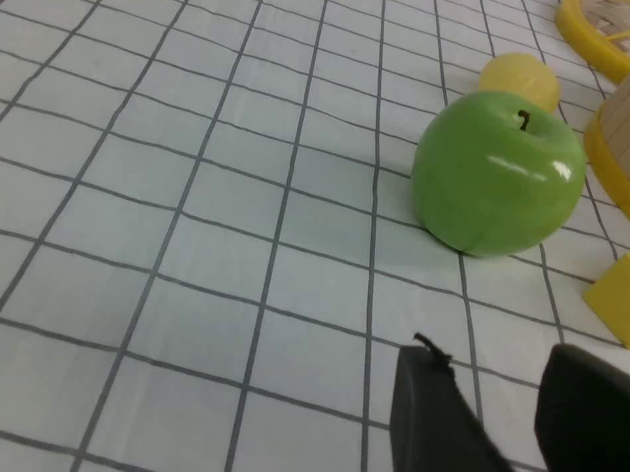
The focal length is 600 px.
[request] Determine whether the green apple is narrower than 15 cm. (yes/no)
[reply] yes
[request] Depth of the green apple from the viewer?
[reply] 27.2 cm
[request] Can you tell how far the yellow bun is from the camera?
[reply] 39.5 cm
